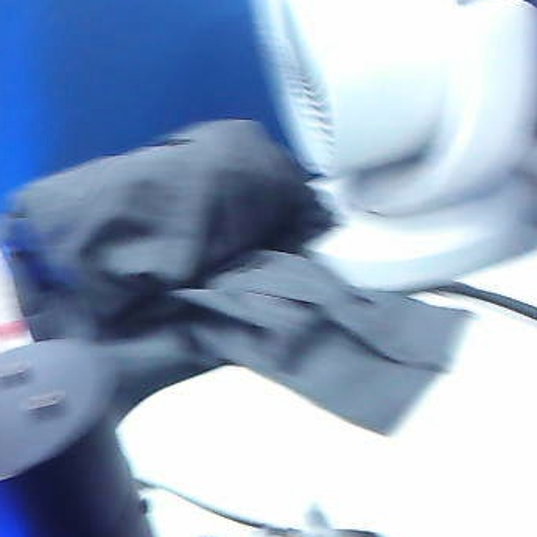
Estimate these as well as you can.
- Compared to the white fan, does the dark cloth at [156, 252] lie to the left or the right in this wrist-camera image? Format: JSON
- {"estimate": "left"}
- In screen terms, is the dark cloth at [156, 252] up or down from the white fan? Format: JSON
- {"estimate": "down"}
